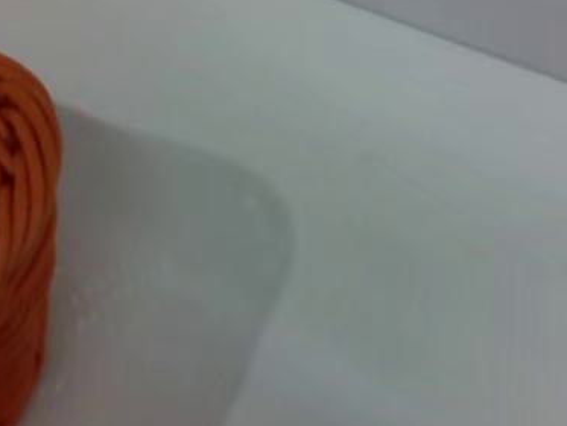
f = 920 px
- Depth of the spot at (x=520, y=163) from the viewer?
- I'd estimate 0.269 m.
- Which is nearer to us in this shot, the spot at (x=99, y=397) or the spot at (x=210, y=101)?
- The spot at (x=99, y=397).
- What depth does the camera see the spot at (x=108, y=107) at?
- About 0.308 m.
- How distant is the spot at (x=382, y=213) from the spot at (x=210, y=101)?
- Roughly 0.072 m in a straight line.
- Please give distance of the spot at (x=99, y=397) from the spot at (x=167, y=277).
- Somewhere around 0.040 m.
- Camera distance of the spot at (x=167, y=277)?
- Close to 0.270 m.
